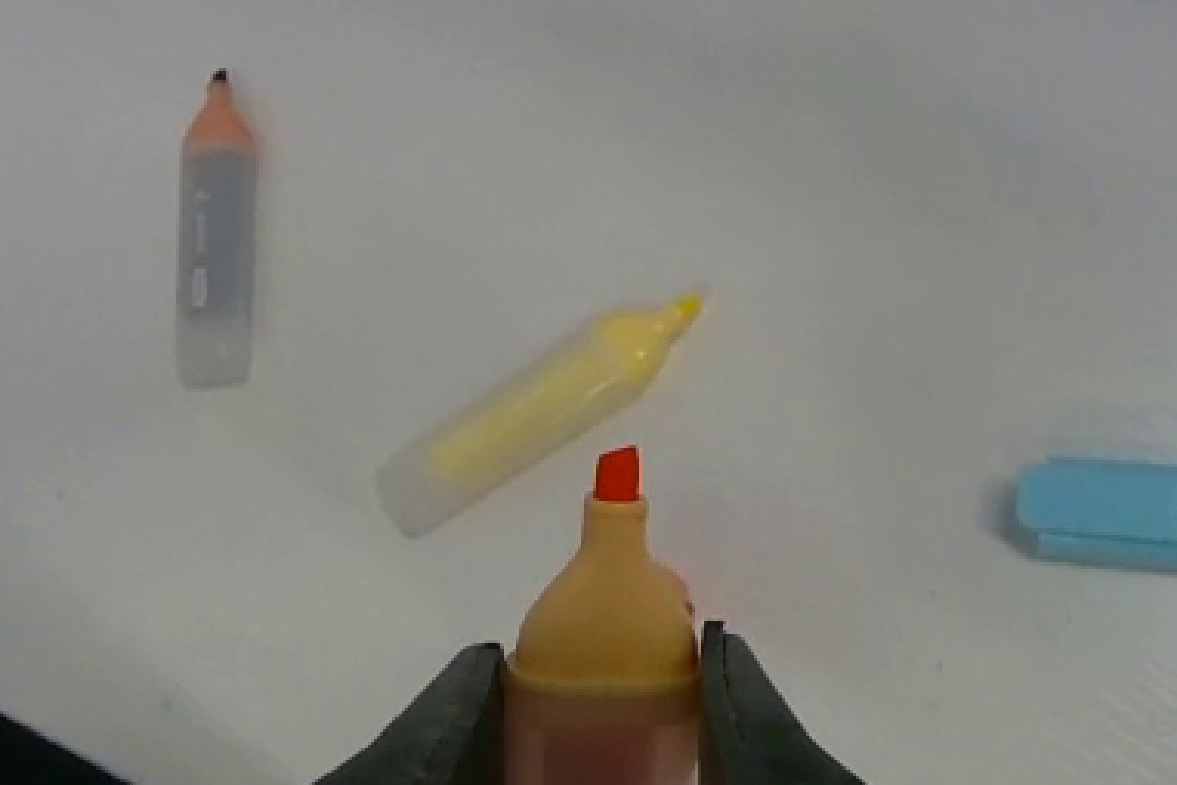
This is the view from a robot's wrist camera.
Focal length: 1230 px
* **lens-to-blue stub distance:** 27.7 centimeters
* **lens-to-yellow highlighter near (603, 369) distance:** 32.5 centimeters
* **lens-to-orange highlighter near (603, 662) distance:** 13.7 centimeters
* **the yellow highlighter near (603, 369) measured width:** 2.2 centimeters
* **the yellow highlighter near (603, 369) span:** 10.6 centimeters
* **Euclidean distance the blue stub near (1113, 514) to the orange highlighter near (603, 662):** 18.0 centimeters
